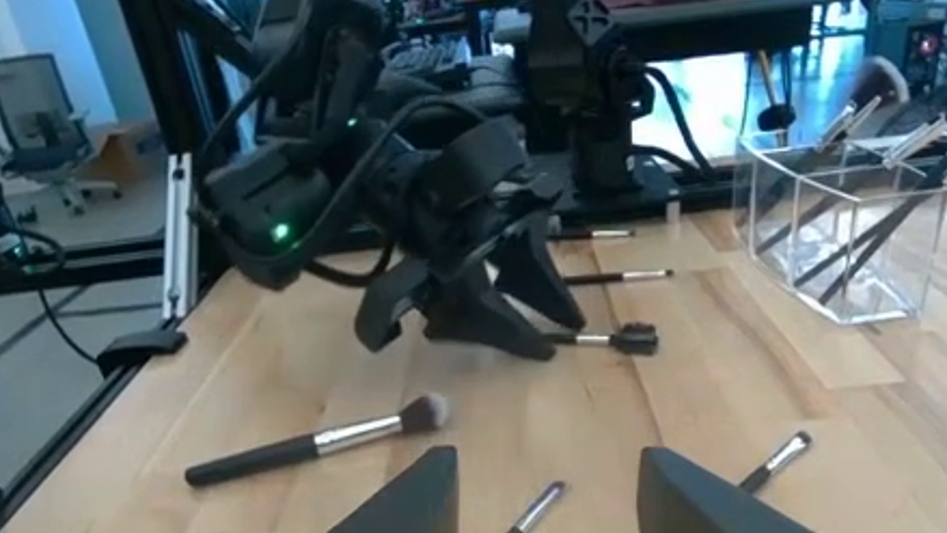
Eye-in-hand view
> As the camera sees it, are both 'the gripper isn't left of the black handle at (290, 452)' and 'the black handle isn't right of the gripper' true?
yes
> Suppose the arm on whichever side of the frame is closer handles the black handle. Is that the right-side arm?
no
